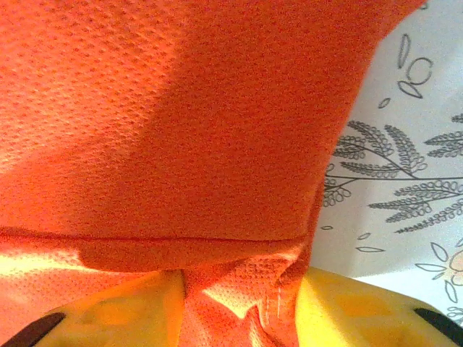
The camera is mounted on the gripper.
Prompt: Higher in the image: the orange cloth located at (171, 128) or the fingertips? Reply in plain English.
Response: In the image, the orange cloth located at (171, 128) appears higher than the fingertips.

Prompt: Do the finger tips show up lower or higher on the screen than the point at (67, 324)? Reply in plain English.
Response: In the photo, the finger tips appear higher than the point at (67, 324).

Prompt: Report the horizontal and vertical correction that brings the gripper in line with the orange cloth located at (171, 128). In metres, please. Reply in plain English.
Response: 0.016 m to the left and 0.053 m up in the end effector's frame.

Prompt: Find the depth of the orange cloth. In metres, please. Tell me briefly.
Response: I'd say 0.066 m.

